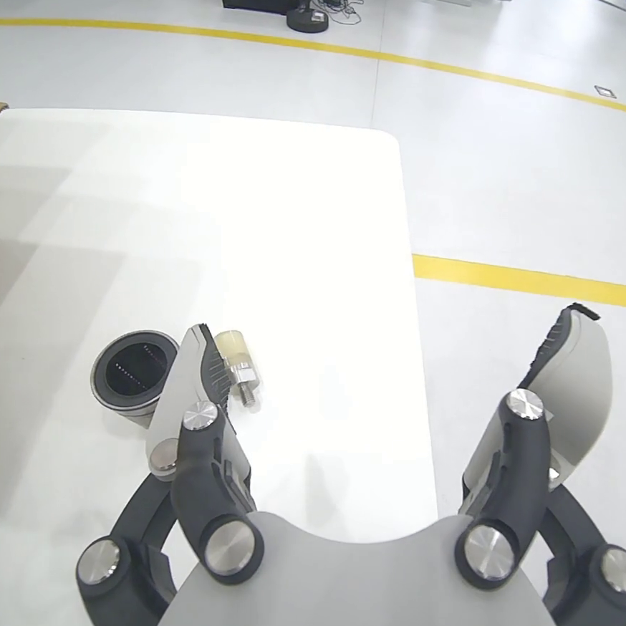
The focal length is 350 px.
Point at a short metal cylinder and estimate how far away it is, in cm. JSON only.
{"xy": [129, 372], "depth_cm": 21.5}
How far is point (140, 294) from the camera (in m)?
0.303
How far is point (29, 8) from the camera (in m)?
1.861
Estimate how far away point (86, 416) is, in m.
0.248
